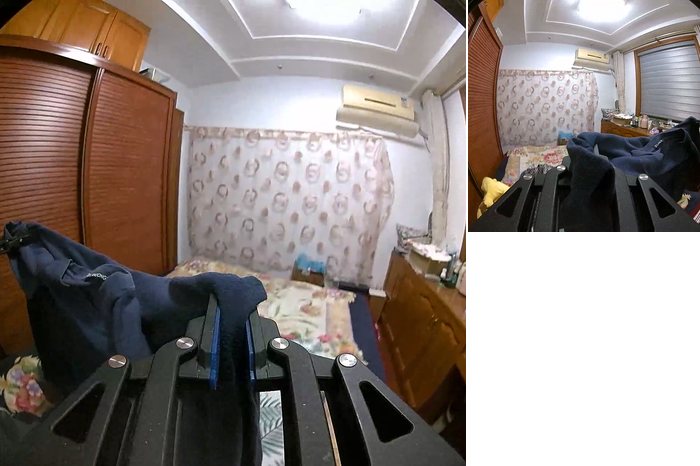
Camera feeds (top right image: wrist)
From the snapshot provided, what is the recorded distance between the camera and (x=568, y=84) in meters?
2.212

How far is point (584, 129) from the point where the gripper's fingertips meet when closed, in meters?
2.305

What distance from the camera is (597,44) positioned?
84.32 inches

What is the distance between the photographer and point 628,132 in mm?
1816

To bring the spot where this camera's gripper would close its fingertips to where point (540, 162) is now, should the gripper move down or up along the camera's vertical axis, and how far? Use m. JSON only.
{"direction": "down", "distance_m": 0.465}

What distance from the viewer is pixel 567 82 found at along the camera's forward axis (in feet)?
7.209

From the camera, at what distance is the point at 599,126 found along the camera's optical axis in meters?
2.606

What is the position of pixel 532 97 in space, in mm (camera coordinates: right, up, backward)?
(-990, 362, -1948)

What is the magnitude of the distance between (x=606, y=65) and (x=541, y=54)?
1.460 m

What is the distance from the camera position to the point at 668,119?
1.515m

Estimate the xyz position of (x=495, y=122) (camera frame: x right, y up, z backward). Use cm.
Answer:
(-100.4, -6.8, -96.2)

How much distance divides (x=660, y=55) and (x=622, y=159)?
2.256 m

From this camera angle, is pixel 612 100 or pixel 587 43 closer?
pixel 587 43

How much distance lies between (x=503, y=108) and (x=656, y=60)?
3.069 m

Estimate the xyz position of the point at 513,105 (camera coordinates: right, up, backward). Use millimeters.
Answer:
(-1357, 219, -1803)

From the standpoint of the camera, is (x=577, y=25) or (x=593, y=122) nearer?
(x=577, y=25)

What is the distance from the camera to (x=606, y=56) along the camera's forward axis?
2.311m

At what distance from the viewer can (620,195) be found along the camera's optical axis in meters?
0.049

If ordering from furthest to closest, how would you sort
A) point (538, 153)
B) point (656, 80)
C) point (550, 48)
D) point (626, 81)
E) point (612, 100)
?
1. point (612, 100)
2. point (626, 81)
3. point (550, 48)
4. point (656, 80)
5. point (538, 153)

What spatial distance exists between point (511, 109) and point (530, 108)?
0.392 m

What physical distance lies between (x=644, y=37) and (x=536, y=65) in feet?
7.098

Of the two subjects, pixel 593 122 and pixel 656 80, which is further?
pixel 593 122

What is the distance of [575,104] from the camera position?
230.4 centimetres

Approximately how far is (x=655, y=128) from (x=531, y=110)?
2.226 m

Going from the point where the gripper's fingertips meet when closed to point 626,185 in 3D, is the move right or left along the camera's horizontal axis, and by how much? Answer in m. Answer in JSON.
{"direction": "right", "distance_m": 0.025}

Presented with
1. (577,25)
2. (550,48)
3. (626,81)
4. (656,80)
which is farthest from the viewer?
(626,81)

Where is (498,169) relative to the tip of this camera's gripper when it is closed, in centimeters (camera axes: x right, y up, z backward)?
(-86.9, -48.1, -63.2)
